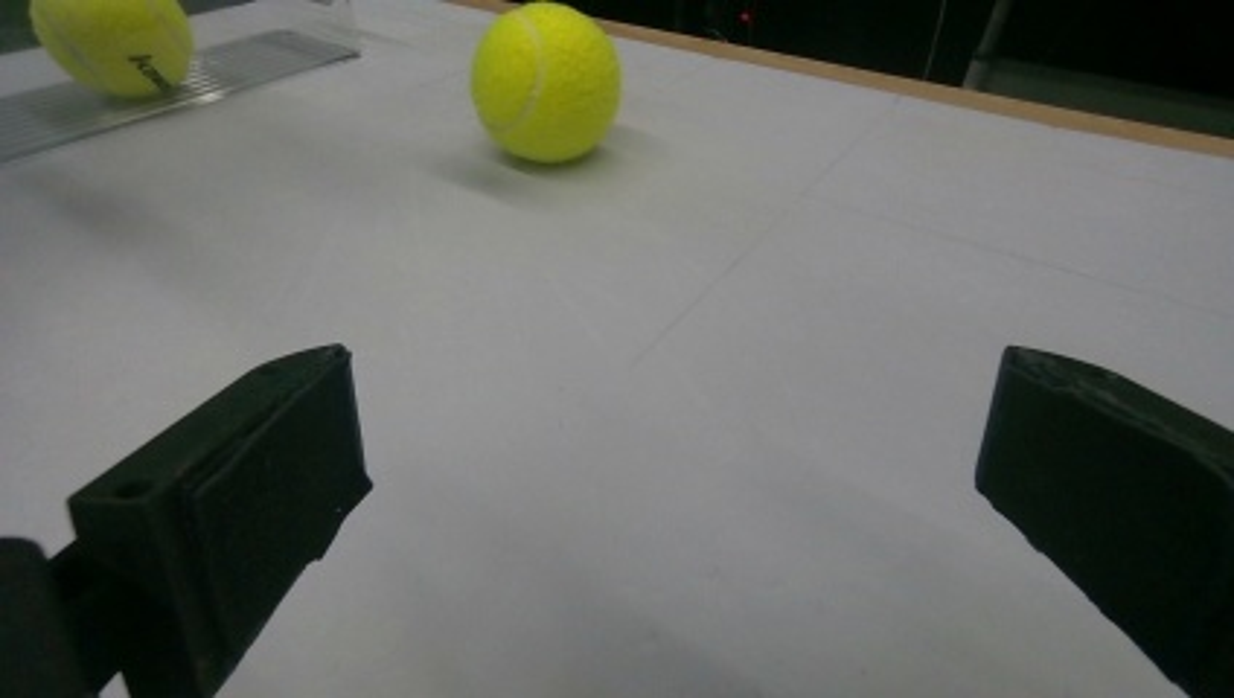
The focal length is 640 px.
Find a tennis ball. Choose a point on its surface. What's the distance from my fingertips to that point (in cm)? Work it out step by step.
Where the fingertips would meet: pixel (665, 385), depth ≈ 11.2 cm
Tennis ball: pixel (545, 65), depth ≈ 24.9 cm
Ahead = object depth - fingertip depth = 24.9 - 11.2 = 13.7 cm
Right of the fingertips ≈ -3.6 cm
Down from the fingertips ≈ -11.8 cm
Total distance = √(ahead² + right² + down²) = √(13.7² + (-3.6)² + (-11.8)²) = 18.4 cm
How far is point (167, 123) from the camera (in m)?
0.329
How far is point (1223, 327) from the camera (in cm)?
20.6
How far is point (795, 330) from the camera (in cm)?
20.4
